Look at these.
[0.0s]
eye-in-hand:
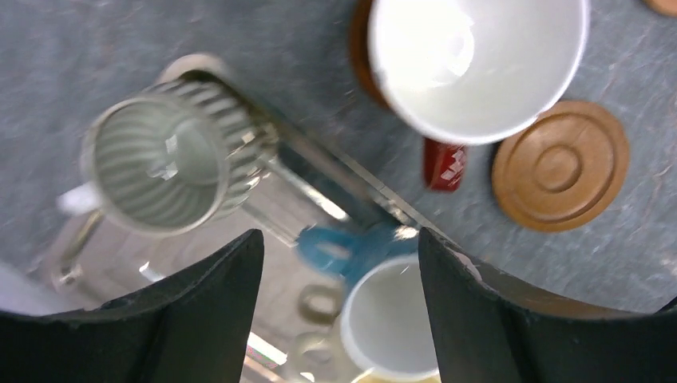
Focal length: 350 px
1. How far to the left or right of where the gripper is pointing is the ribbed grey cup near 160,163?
146 millimetres left.
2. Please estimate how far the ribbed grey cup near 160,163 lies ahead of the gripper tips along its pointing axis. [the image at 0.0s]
116 millimetres.
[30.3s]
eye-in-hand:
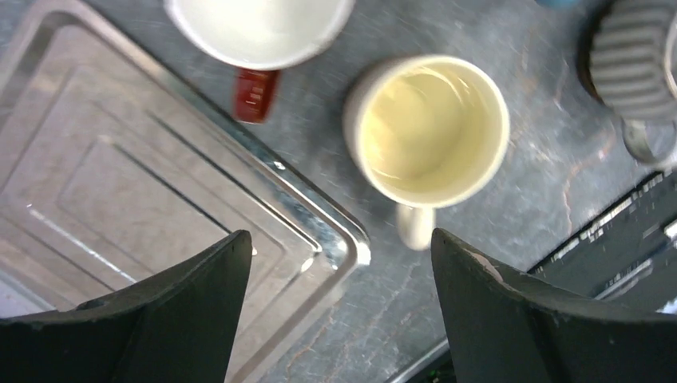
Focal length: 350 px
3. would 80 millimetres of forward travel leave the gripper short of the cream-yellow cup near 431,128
Yes.
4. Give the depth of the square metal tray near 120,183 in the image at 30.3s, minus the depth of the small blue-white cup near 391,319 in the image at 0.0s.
92 millimetres.
